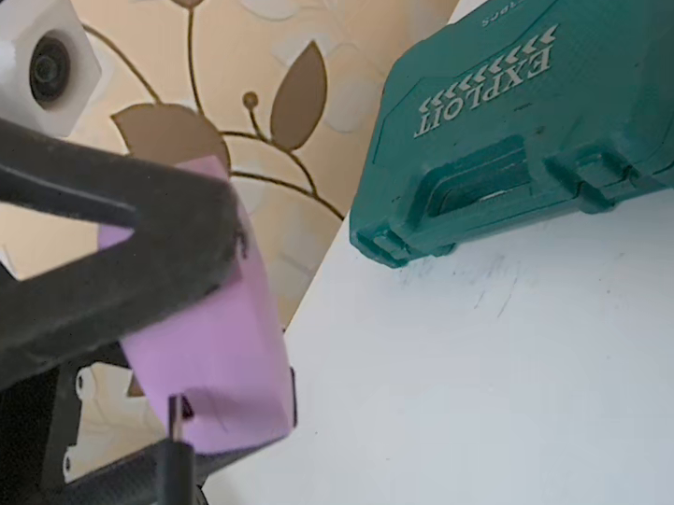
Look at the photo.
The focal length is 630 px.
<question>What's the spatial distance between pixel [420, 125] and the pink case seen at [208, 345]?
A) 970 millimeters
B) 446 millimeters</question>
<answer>B</answer>
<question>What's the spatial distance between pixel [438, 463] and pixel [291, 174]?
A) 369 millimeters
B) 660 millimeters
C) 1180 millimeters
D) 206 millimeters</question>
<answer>A</answer>
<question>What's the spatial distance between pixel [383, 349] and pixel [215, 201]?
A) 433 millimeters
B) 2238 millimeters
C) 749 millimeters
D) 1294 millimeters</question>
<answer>A</answer>
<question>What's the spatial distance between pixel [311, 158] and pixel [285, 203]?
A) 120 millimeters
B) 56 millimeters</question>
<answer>B</answer>
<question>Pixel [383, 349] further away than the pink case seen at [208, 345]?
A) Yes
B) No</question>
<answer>A</answer>
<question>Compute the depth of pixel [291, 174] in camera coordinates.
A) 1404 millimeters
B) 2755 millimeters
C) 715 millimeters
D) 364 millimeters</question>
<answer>C</answer>
